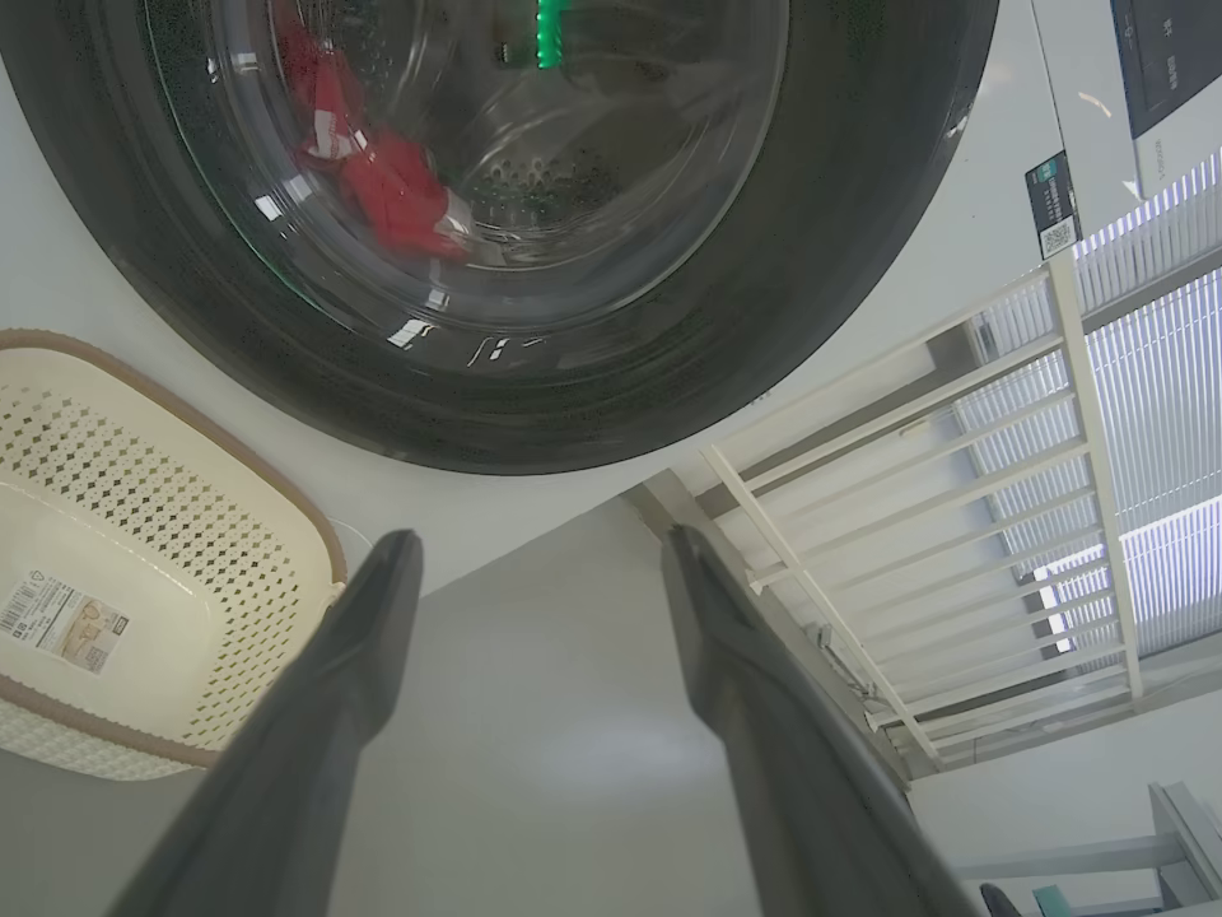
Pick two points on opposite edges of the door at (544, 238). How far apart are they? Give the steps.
Physical span ≈ 45.9 cm
Edges: (93, 238), (909, 238)
Span in pixels = 909 − 93 = 816 px
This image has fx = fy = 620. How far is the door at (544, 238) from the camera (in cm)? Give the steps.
Depth = focal length × physical span / span in pixels = 620 × 45.9 / 816 = 34.9 cm
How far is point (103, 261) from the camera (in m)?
0.394
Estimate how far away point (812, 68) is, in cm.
30.6
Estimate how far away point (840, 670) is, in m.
2.402
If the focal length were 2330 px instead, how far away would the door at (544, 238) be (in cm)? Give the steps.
Depth = focal length × physical span / span in pixels = 2330 × 45.9 / 816 = 131.1 cm
